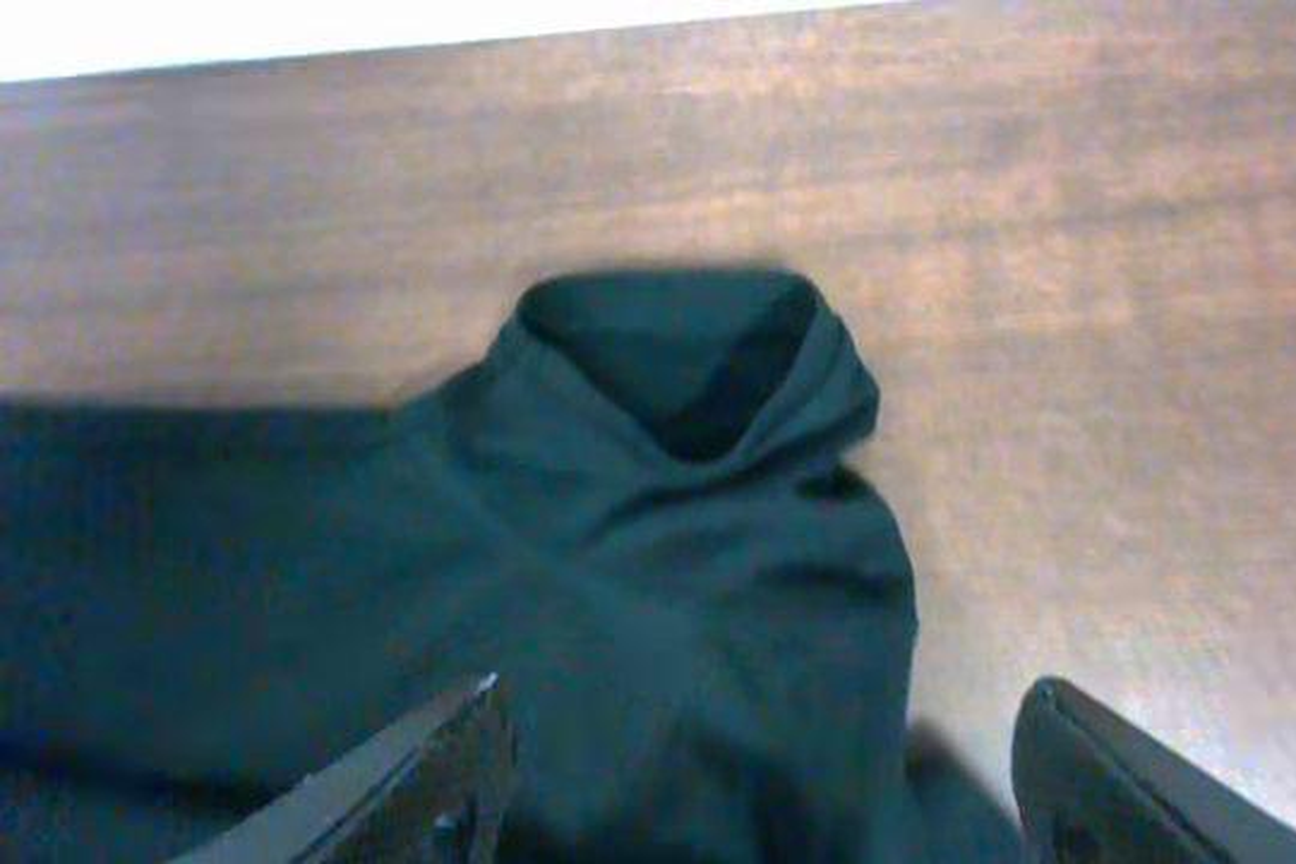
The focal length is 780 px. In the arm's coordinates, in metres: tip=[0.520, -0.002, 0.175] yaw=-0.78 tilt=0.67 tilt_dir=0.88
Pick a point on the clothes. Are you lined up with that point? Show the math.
Clothes: pixel (697, 481)
Spot straight below the gripper: (799, 650)
Error right in the image ≈ -0.035 m
Error up in the image ≈ 0.058 m
Image right, in the arm's axes = (cos(yaw), sin(yaw)) = (cos(-0.78), sin(-0.78)) = (0.711, -0.703)
Image up, in the arm's axes = (-sin(yaw), cos(yaw)) = (0.703, 0.711)
Move = error right × image right + error up × image up = -0.035 × (0.711, -0.703) + 0.058 × (0.703, 0.711) = (0.016, 0.066) m
Goal = tip + move = (0.520, -0.002) + (0.016, 0.066) = (0.536, 0.064) m
Distance to move = √(0.016² + 0.066²) = 0.068 m
Lined up (within 0.02 m)? 0.068 ≥ 0.02, so no
